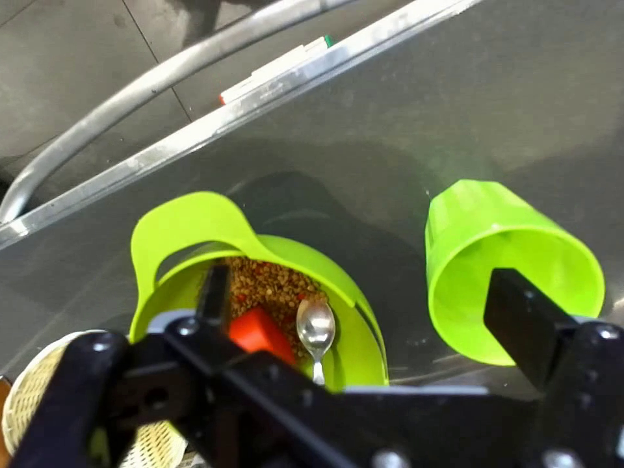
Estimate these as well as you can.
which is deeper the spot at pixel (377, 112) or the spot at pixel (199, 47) the spot at pixel (199, 47)
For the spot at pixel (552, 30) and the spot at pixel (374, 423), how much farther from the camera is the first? around 23.4 cm
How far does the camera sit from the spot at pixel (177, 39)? around 116.8 cm
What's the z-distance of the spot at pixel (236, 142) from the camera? around 36.2 cm
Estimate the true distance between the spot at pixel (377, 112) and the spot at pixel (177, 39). around 99.3 cm
